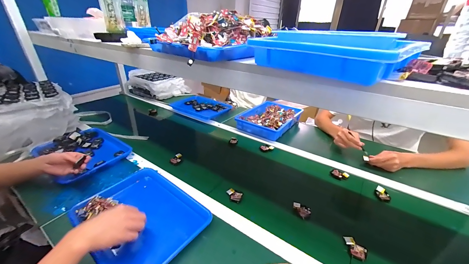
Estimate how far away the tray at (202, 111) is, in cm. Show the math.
Edges: (169, 105), (232, 107)
True size ~ 40.3 cm
Apparent size = sqrt((232 - 169)**2 + (107 - 105)**2) = 63 px
Focal length ~ 200 px
Distance = focal length * true size / apparent size = 200 * 40.3 / 63 = 127.9 cm
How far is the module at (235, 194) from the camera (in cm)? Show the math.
Edges: (225, 192), (242, 198)
True size ~ 5.5 cm
Apparent size = sqrt((242 - 225)**2 + (198 - 192)**2) = 18 px
Distance = focal length * true size / apparent size = 200 * 5.5 / 18 = 61.1 cm
